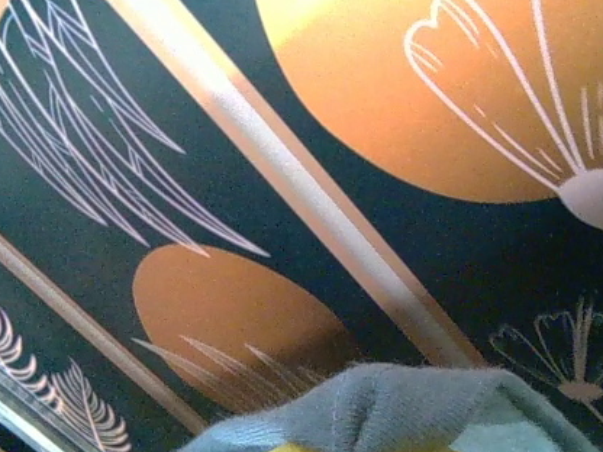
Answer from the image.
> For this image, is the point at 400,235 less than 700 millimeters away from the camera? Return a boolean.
true
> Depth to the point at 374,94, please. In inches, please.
12.7 inches
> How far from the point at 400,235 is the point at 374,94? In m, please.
0.097 meters
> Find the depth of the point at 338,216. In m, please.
0.386 meters
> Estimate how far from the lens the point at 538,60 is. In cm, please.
27.6 centimeters
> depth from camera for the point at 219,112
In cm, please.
37.5 centimeters
